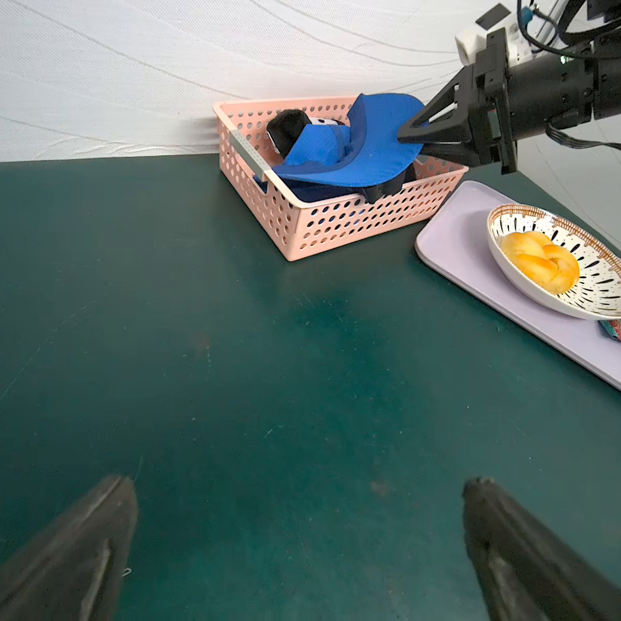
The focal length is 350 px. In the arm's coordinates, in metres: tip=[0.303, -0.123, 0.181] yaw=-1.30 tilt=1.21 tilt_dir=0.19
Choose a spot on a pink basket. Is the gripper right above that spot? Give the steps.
Pink basket: pixel (308, 229)
Going straight down, the gripper lands at: (240, 576)
Error right in the picture ≈ 0.037 m
Error up in the picture ≈ 0.277 m
Picture right, in the arm's axes = (cos(yaw), sin(yaw)) = (cos(-1.30), sin(-1.30)) = (0.267, -0.964)
Picture up, in the arm's axes = (-sin(yaw), cos(yaw)) = (0.964, 0.267)
Move = error right × picture right + error up × picture up = 0.037 × (0.267, -0.964) + 0.277 × (0.964, 0.267) = (0.277, 0.038) m
New position = tip + move = (0.303, -0.123) + (0.277, 0.038) = (0.580, -0.085) m
Distance to move = √(0.277² + 0.038²) = 0.280 m
Lined up (within 0.02 m)? 0.280 ≥ 0.02, so no
